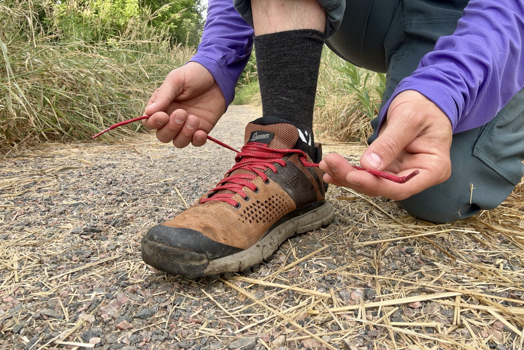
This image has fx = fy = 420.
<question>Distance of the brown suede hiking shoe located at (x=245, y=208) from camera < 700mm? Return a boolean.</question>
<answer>True</answer>
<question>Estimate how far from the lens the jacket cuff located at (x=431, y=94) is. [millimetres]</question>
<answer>~496mm.</answer>
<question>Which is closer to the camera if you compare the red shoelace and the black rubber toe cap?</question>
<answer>The black rubber toe cap.</answer>
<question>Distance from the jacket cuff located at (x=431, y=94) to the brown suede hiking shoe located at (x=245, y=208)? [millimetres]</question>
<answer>~278mm.</answer>
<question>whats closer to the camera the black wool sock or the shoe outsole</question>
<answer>The shoe outsole.</answer>
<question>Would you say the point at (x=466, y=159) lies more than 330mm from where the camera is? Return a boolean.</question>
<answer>True</answer>
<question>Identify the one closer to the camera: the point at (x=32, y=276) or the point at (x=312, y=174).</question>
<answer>The point at (x=32, y=276).</answer>
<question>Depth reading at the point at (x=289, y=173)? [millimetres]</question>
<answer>~637mm.</answer>
